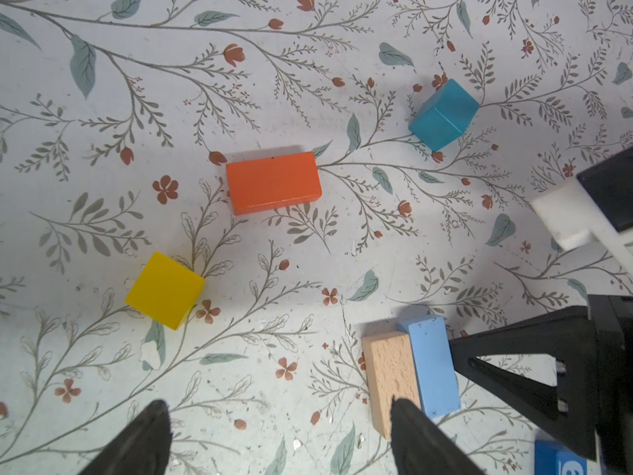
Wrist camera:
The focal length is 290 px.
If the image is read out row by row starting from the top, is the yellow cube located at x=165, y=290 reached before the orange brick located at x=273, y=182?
no
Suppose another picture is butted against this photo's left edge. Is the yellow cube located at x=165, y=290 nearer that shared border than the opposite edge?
yes
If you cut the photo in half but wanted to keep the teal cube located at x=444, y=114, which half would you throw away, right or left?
left
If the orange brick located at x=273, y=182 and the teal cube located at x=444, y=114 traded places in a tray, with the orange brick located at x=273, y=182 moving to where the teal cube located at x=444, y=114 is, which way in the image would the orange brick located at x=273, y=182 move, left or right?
right
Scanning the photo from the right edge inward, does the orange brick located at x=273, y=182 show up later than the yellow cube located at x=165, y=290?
no
